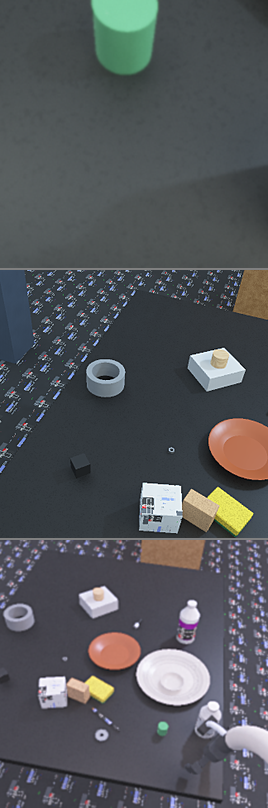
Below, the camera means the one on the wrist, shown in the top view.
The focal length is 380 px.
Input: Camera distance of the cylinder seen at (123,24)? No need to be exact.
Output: It's about 18 centimetres away.
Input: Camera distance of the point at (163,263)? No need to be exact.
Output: It's about 17 centimetres away.
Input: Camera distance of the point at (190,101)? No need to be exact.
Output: It's about 20 centimetres away.
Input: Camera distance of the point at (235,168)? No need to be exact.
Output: It's about 19 centimetres away.
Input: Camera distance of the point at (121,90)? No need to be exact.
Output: It's about 20 centimetres away.
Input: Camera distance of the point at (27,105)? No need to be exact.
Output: It's about 20 centimetres away.
